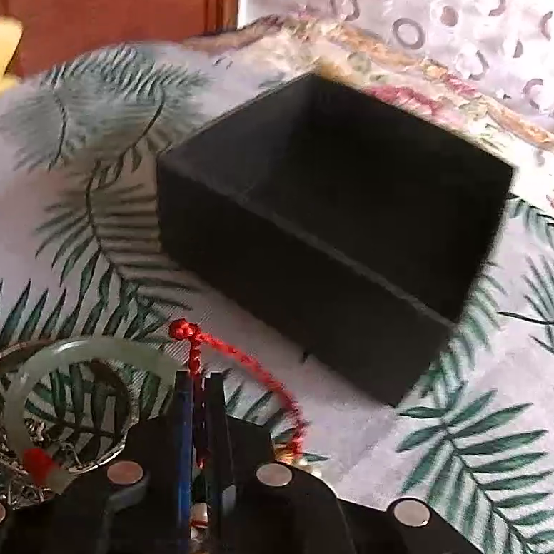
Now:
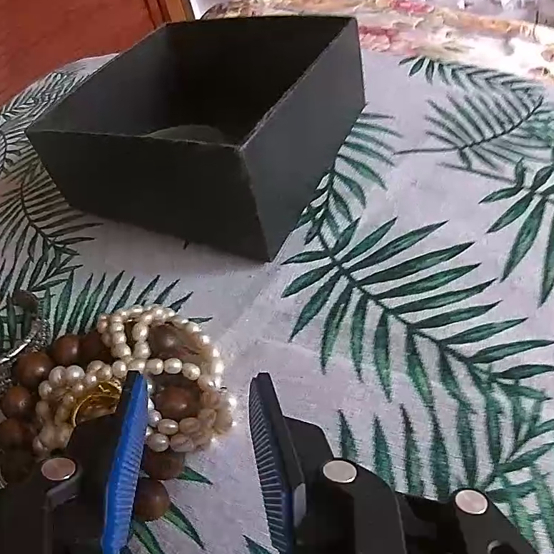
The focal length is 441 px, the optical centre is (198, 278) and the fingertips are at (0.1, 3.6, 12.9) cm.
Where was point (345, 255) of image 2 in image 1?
[452, 418]
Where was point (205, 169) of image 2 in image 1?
[399, 326]
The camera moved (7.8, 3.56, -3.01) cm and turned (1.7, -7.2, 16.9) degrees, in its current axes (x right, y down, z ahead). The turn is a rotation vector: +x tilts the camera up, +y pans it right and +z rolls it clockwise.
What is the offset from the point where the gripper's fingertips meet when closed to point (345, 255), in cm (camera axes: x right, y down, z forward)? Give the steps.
Match in image 1: (452, 418)
Lens distortion: too large to triangulate
Estimated depth ≈ 16.7 cm
Right of the camera ≈ 5.8 cm
Down from the camera ≈ -0.9 cm
Offset = (right, down, depth) - fingertips = (5.8, -0.9, 16.7) - (0.1, 3.6, 12.9) = (5.7, -4.5, 3.8) cm
Between the fingers? no
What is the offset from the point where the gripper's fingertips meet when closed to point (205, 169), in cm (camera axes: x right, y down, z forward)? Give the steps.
Match in image 1: (399, 326)
Lens distortion: large, but it has little effect on this depth
Corrected for the turn = (399, 326) rotated by (-1.7, 7.2, -16.9) degrees = (478, 269)
Disparity in x = 478 - 205 = 273 px
Pixels from centre = 478 - 198 = 280 px
Depth = (focal length · move right - pixels from centre · move ahead) / disparity = (441 · 7.8 - 280 · (-3.01)) / 273 = (3439.8 - (-842.8)) / 273 = 4282.6 / 273 = 15.7 cm
Right of the camera = (x - centre x) · depth / focal length = (205 - 198) · 15.7 / 441 = 0.2 cm
Down from the camera = (y - centre y) · depth / focal length = (169 - 278) · 15.7 / 441 = -3.9 cm
Offset = (right, down, depth) - fingertips = (0.2, -3.9, 15.7) - (0.1, 3.6, 12.9) = (0.1, -7.5, 2.8) cm
Between the fingers? no
